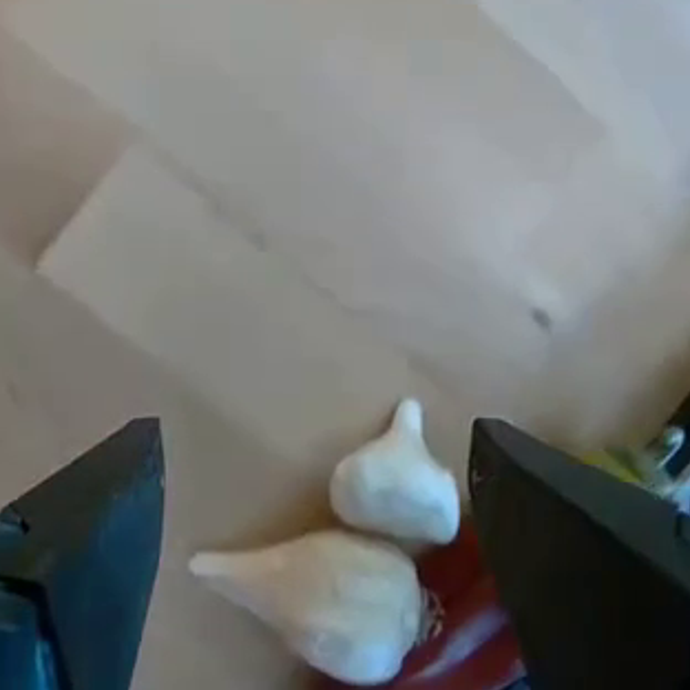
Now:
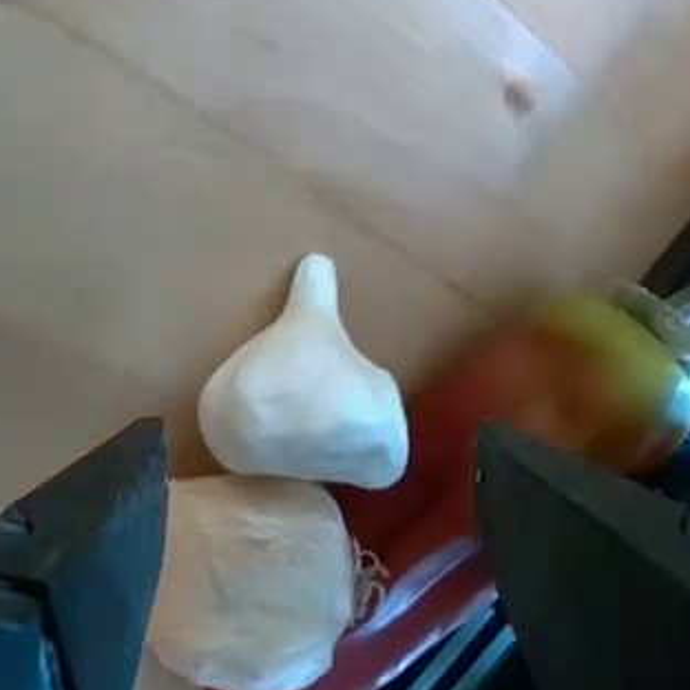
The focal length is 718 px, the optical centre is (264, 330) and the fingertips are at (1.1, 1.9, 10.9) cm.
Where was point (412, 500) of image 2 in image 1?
[466, 568]
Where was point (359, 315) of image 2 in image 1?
[435, 436]
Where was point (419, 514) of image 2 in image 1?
[471, 579]
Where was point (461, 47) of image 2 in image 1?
[504, 287]
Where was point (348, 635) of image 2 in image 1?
[416, 653]
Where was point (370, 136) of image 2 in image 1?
[448, 331]
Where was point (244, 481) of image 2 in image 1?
[355, 525]
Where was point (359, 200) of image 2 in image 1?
[440, 368]
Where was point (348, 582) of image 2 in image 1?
[417, 610]
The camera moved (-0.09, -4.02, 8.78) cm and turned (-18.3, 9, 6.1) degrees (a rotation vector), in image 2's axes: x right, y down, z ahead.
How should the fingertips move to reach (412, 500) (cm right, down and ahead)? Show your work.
Same point in image 1: (466, 568)
Lens distortion: small
Corrected for the turn = (466, 568) rotated by (18.3, -9, -6.1) degrees = (352, 312)
Shift in y = 312 − 500 = -188 px
Pixels from centre = 312 − 330 = -18 px
Depth = (focal length × move down − pixels from centre × move ahead) ÷ shift = (718 × (-4.02) − (-18) × 8.78) ÷ (-188) = (-2886.36 − (-158.04)) ÷ (-188) = -2728.32 ÷ (-188) = 14.5 cm
Right of the camera = (x − centre x) × depth ÷ focal length = (412 − 264) × 14.5 ÷ 718 = 3.0 cm
Down from the camera = (y − centre y) × depth ÷ focal length = (500 − 330) × 14.5 ÷ 718 = 3.4 cm
Offset = (right, down, depth) − fingertips = (3.0, 3.4, 14.5) − (1.1, 1.9, 10.9) = (1.9, 1.5, 3.6) cm
Is that point where the fingertips would close? no
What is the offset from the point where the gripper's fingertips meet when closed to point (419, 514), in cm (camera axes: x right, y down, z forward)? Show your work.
Same point in image 1: (471, 579)
Lens distortion: small
Corrected for the turn = (471, 579) rotated by (18.3, -9, -6.1) degrees = (357, 321)
Shift in y = 321 − 514 = -193 px
Pixels from centre = 321 − 330 = -9 px
Depth = (focal length × move down − pixels from centre × move ahead) ÷ shift = (718 × (-4.02) − (-9) × 8.78) ÷ (-193) = (-2886.36 − (-79.02)) ÷ (-193) = -2807.34 ÷ (-193) = 14.5 cm
Right of the camera = (x − centre x) × depth ÷ focal length = (419 − 264) × 14.5 ÷ 718 = 3.1 cm
Down from the camera = (y − centre y) × depth ÷ focal length = (514 − 330) × 14.5 ÷ 718 = 3.7 cm
Offset = (right, down, depth) − fingertips = (3.1, 3.7, 14.5) − (1.1, 1.9, 10.9) = (2.0, 1.8, 3.6) cm
Is that point where the fingertips would close? no
